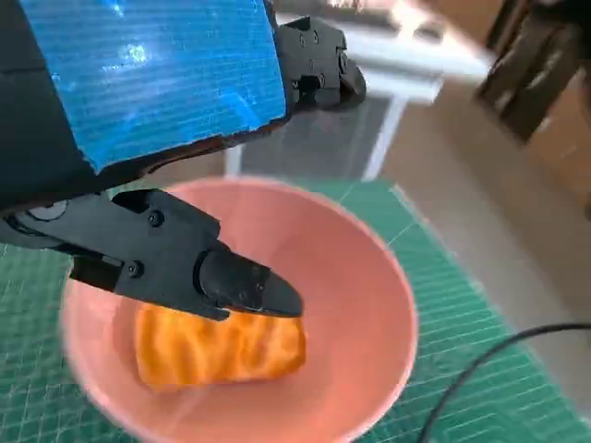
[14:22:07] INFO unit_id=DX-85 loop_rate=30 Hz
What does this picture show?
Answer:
A black robot gripper with blue tape on it is held over a pink bowl containing an orange object, on a green surface with grid lines.
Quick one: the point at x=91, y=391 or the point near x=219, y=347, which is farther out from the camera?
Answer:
the point near x=219, y=347
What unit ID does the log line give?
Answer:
The unit ID is DX-85.
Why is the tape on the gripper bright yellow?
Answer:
The tape on the gripper is blue, not yellow.
